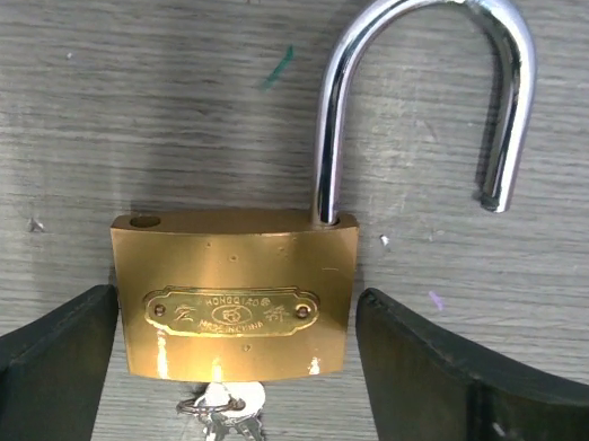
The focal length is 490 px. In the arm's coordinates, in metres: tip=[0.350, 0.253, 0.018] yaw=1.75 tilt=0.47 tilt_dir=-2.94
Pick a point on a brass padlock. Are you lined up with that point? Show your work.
Brass padlock: pixel (236, 275)
Where the gripper would land: (232, 296)
Gap right in the image ≈ 0.002 m
Gap up in the image ≈ 0.015 m
Image right, in the arm's axes = (cos(yaw), sin(yaw)) = (cos(1.75), sin(1.75)) = (-0.178, 0.984)
Image up, in the arm's axes = (-sin(yaw), cos(yaw)) = (-0.984, -0.178)
Move = gap right * image right + gap up * image up = 0.002 * (-0.178, 0.984) + 0.015 * (-0.984, -0.178) = (-0.015, -0.001) m
Target = tip + move = (0.350, 0.253) + (-0.015, -0.001) = (0.335, 0.252) m
Length of the move = sqrt((-0.015)^2 + (-0.001)^2) = 0.015 m
Lined up (within 0.02 m)? 0.015 < 0.02, so yes
